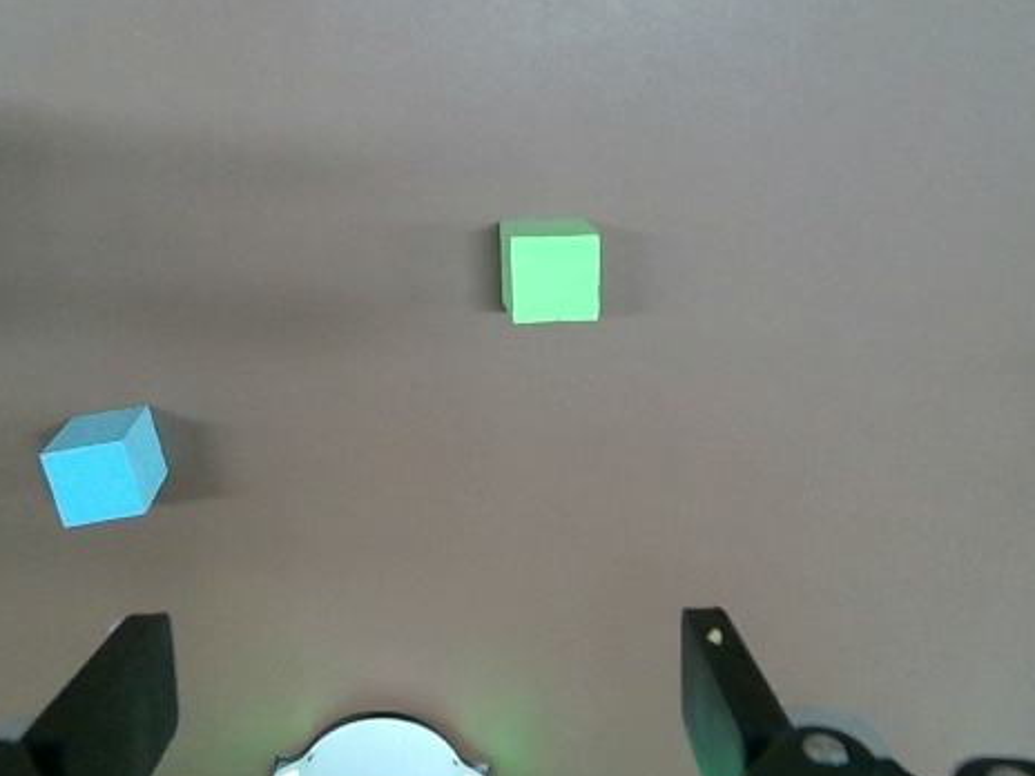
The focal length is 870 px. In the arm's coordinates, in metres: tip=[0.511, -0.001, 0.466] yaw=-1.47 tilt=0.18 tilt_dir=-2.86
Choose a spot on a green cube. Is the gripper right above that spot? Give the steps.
Green cube: at (549, 257)
Where the gripper would land: (443, 203)
Error right in the image ~ 0.070 m
Error up in the image ~ -0.027 m
Image right, in the arm's axes = (cos(yaw), sin(yaw)) = (cos(-1.47), sin(-1.47)) = (0.101, -0.995)
Image up, in the arm's axes = (-sin(yaw), cos(yaw)) = (0.995, 0.101)
Move = error right * image right + error up * image up = 0.070 * (0.101, -0.995) + (-0.027) * (0.995, 0.101) = (-0.020, -0.072) m
New position = tip + move = (0.511, -0.001) + (-0.020, -0.072) = (0.491, -0.073) m
Distance to move = sqrt((-0.020)**2 + (-0.072)**2) = 0.075 m
Lined up (within 0.02 m)? 0.075 >= 0.02, so no
